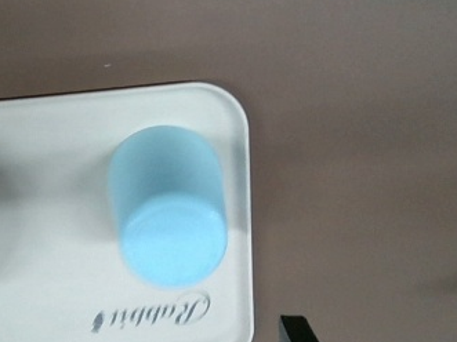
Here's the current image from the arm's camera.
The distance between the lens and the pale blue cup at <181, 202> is 25.4 cm.
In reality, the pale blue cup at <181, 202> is 5.6 cm wide.
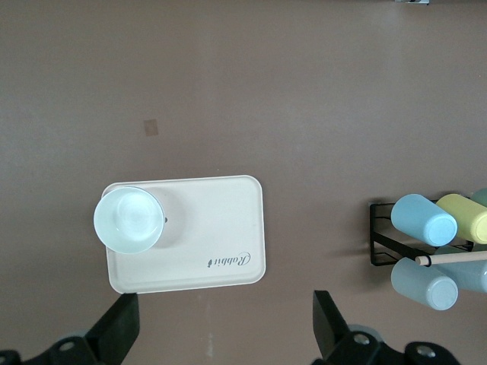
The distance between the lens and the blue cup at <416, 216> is 49.1 cm.
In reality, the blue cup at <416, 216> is 6.6 cm wide.
